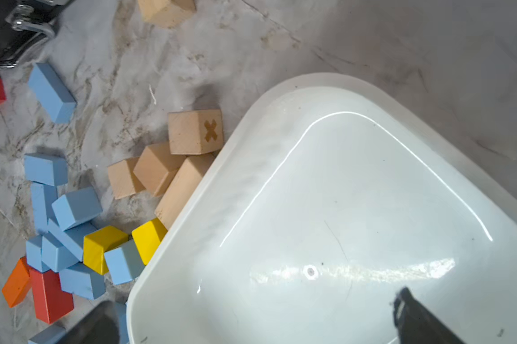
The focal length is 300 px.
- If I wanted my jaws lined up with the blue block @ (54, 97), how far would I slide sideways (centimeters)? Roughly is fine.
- 22 centimeters to the left
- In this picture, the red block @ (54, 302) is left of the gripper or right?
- left
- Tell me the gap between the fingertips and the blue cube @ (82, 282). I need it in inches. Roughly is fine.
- ~13 inches
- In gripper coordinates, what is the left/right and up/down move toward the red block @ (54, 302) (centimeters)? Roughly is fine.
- 25 centimeters to the left and 23 centimeters down
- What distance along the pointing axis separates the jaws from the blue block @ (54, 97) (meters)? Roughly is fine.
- ~0.24 meters
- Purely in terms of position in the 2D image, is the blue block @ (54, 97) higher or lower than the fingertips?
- higher
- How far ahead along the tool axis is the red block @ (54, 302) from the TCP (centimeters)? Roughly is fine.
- ~18 centimeters
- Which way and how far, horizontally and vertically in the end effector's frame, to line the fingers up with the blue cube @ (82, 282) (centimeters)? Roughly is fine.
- 20 centimeters to the left and 19 centimeters down
